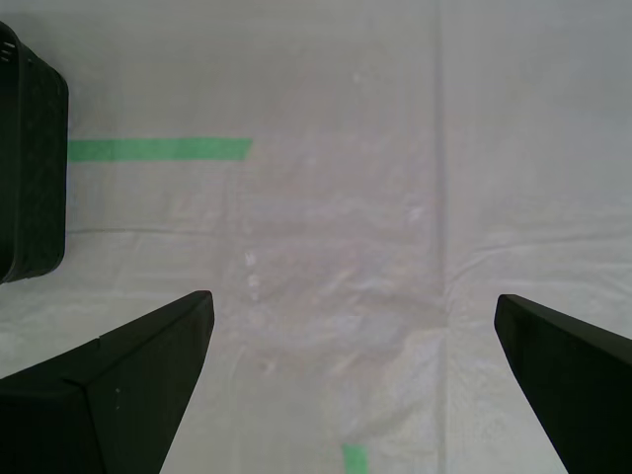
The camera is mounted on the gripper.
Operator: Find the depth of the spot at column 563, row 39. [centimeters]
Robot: 33.2 cm
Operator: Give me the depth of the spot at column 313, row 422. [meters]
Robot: 0.321 m
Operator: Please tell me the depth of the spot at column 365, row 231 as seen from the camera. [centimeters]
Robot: 32.6 cm
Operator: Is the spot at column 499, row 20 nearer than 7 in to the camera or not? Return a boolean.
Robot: false
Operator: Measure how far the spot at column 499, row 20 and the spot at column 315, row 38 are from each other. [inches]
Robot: 6.4 in
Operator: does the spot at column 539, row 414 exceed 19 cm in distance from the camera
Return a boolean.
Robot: false
